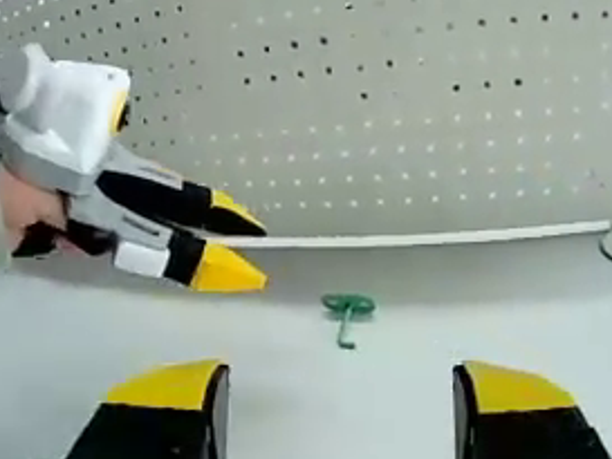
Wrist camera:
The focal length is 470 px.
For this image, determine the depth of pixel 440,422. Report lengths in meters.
0.284 m
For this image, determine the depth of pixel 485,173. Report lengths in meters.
0.393 m
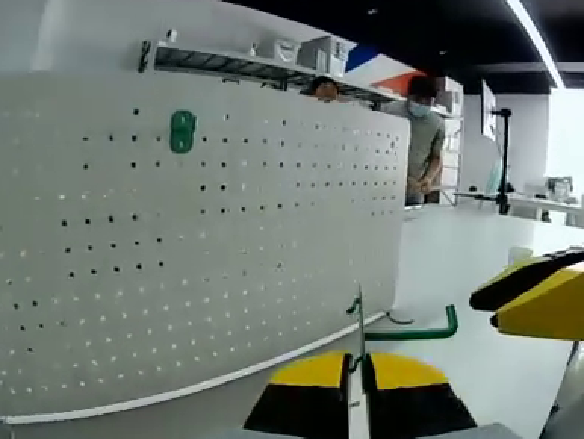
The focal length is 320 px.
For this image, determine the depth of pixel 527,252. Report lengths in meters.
0.684 m
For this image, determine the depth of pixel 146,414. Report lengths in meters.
0.308 m
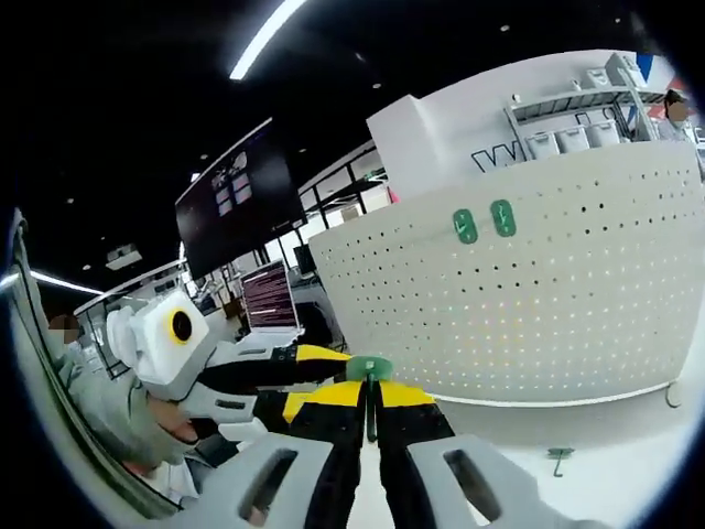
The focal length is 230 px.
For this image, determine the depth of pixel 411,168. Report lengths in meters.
2.545 m
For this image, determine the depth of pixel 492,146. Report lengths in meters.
2.049 m
